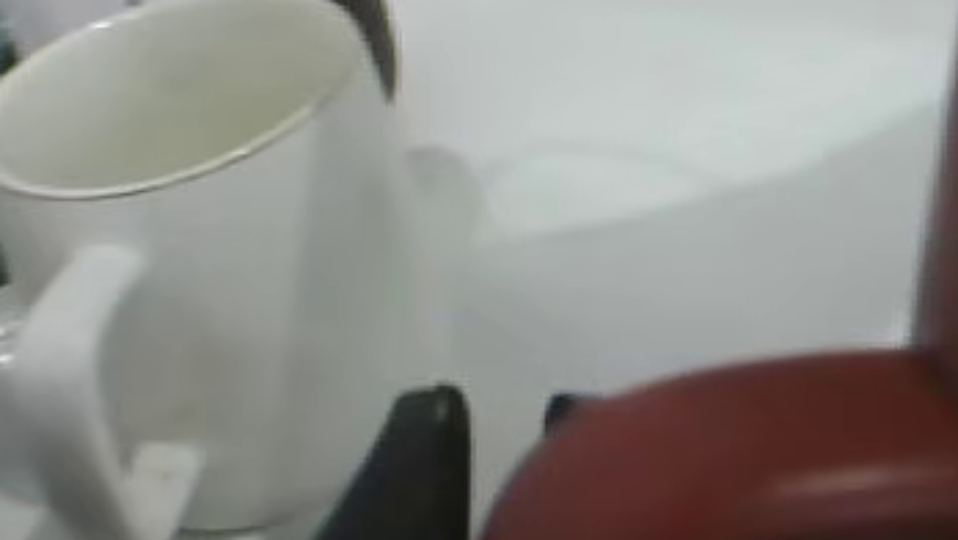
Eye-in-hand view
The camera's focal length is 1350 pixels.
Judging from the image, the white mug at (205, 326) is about 11.9 cm long.
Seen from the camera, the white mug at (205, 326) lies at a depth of 25.9 cm.
